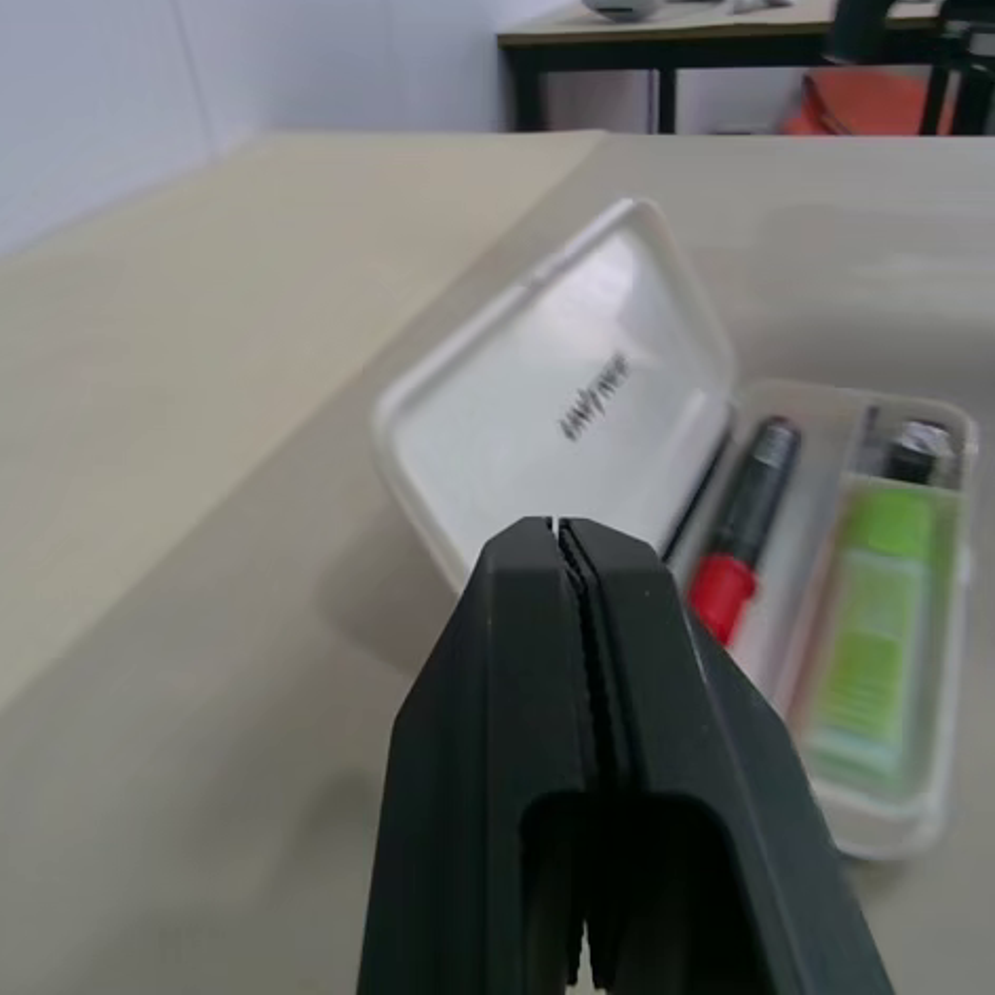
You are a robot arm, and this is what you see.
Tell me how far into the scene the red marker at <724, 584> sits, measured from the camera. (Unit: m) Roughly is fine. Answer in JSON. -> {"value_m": 0.23}
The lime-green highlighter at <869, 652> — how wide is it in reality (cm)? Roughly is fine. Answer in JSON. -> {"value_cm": 3}
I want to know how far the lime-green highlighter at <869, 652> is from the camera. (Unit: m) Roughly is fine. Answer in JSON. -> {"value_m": 0.22}
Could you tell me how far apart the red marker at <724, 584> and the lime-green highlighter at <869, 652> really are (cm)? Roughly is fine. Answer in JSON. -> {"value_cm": 4}
